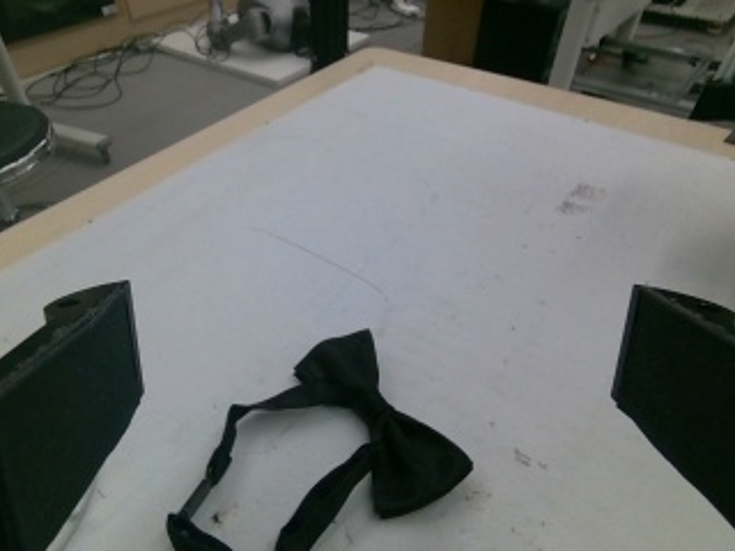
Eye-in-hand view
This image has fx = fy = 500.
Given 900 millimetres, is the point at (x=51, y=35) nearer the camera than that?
No
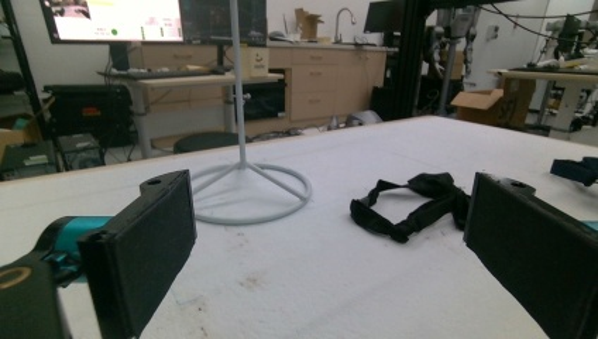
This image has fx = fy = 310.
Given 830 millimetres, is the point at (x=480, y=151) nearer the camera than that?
Yes
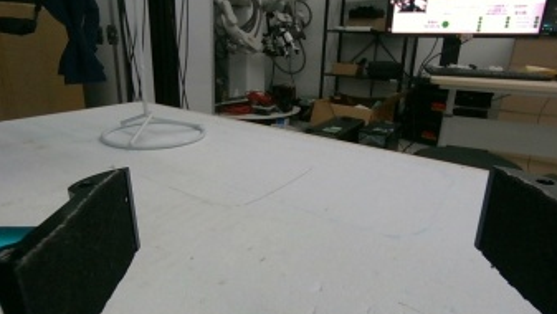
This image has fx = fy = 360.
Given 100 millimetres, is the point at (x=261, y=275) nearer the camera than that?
No
